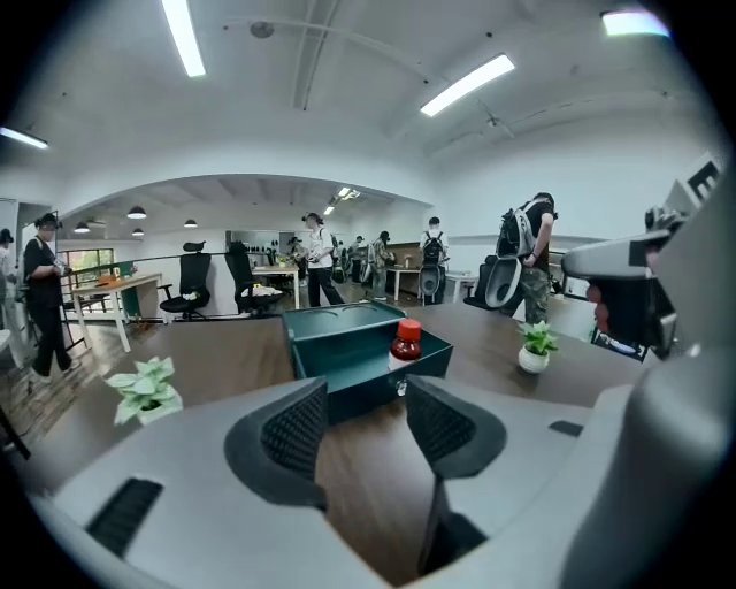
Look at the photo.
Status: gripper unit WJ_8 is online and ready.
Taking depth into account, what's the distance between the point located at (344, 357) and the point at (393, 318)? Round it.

I get 13 centimeters.

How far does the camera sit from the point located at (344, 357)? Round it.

Close to 32 centimeters.

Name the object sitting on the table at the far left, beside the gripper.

A leafy green plant in a white pot

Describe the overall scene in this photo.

A gripper reaches over a dark brown table that holds a dark green open container, a red-capped bottle and two potted plants. Behind it is a large white-walled room with office chairs, tables and several people standing, some wearing backpacks and headgear.

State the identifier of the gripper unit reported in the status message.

The gripper unit is WJ_8.

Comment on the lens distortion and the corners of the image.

The view has strong fisheye distortion, and the corners are dark.

